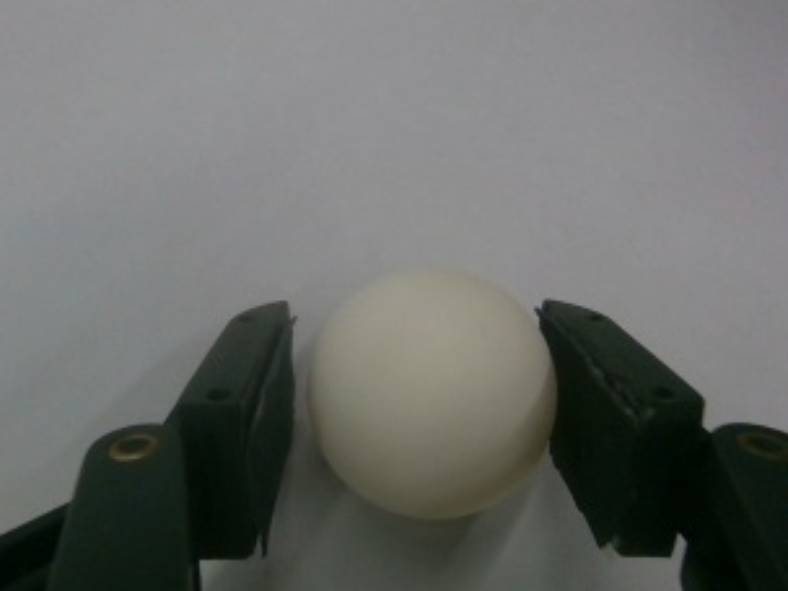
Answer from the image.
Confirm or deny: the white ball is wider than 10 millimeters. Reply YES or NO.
YES
